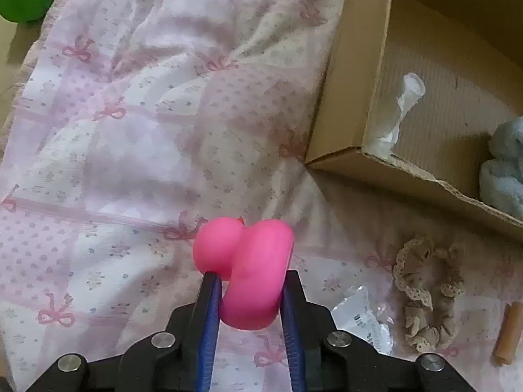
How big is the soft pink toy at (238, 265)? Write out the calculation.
True size ≈ 3.8 cm
Opposite edges: (225, 324), (247, 226)
Size in the image = √((247 - 225)² + (324 - 226)²) = 100 px
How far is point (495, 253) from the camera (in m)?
0.194
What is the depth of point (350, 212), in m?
0.190
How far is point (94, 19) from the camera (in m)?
0.196
